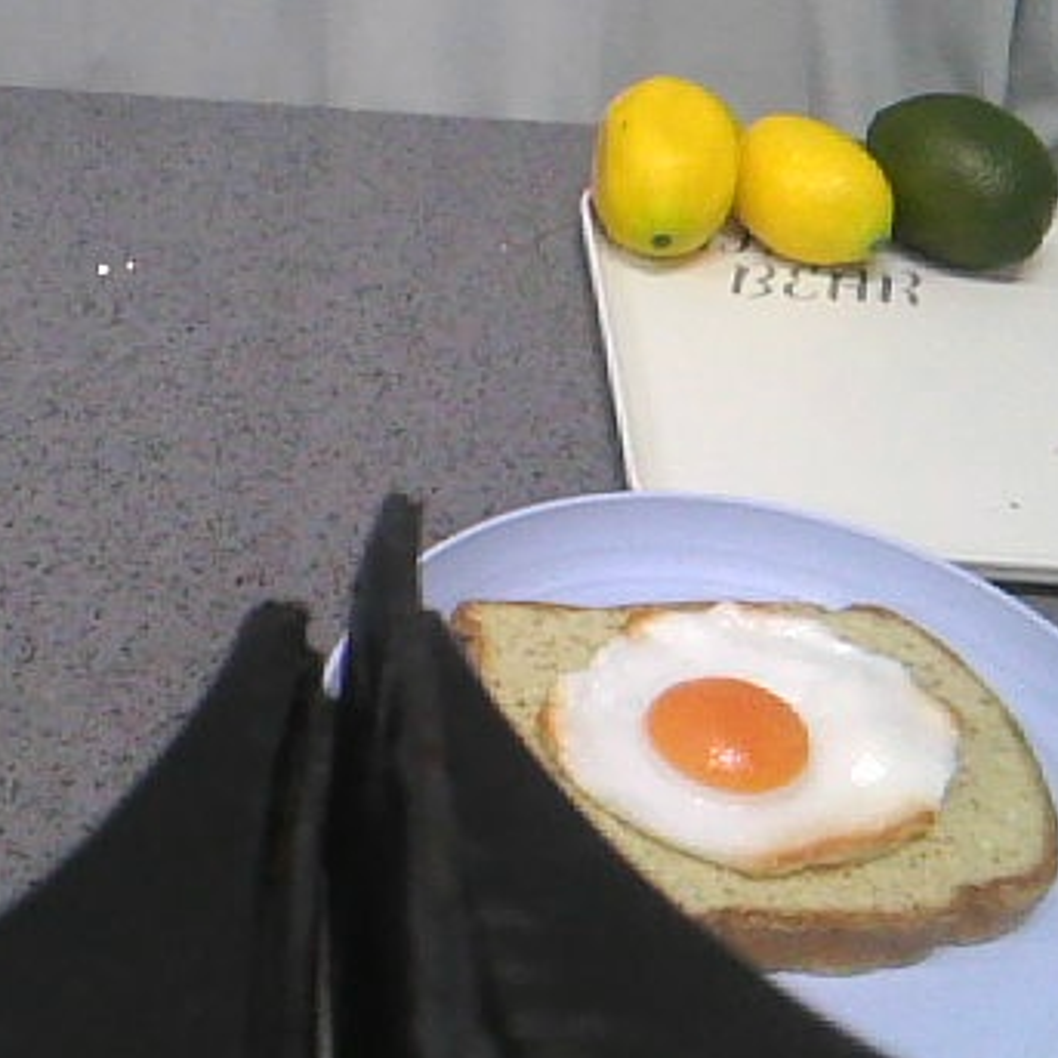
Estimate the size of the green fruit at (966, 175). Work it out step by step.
Actual size ≈ 7.6 cm
Endpoints: (943, 95), (992, 267)
Size in pixels = sqrt((992 - 943)^2 + (267 - 95)^2) = 179 px
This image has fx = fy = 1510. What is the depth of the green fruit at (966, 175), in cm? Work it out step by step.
Depth = focal length * actual size / size in pixels = 1510 * 7.6 / 179 = 64.1 cm
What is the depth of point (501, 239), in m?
0.673
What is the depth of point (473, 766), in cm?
9.3
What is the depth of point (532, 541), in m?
0.457
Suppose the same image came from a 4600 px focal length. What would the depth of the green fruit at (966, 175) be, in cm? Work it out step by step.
Depth = focal length * actual size / size in pixels = 4600 * 7.6 / 179 = 195.3 cm
